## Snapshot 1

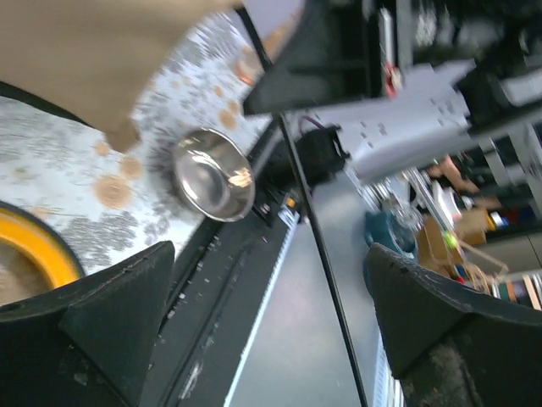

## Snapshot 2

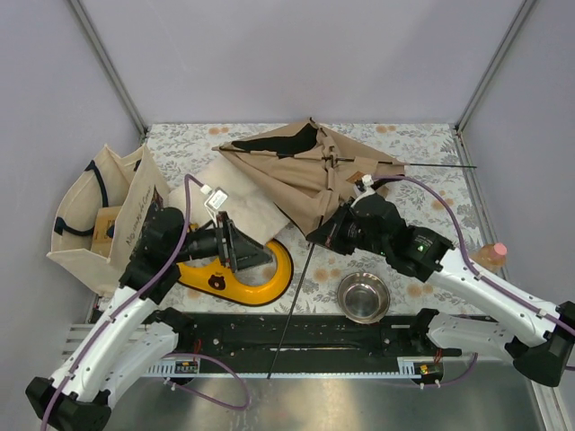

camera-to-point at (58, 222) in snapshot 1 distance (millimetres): 326
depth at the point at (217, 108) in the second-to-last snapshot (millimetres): 564
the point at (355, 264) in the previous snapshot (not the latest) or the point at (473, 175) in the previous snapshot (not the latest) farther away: point at (473, 175) in the previous snapshot (not the latest)
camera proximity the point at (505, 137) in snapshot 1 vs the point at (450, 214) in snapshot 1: point at (505, 137) in snapshot 1
